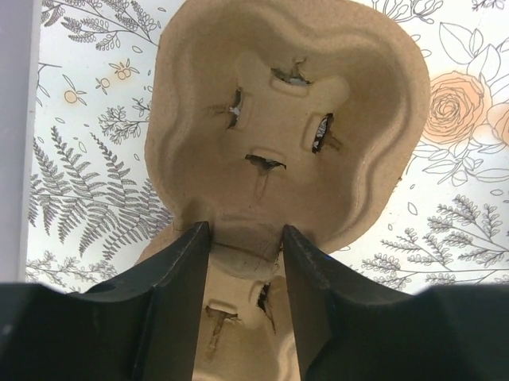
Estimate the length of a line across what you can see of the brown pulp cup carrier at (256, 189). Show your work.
Actual size ≈ 9.5 cm
Opposite edges: (153, 185), (389, 195)
Size in the image = √((389 - 153)² + (195 - 185)²) = 236 px
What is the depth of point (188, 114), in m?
0.121
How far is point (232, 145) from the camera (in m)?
0.163
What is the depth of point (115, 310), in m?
0.043
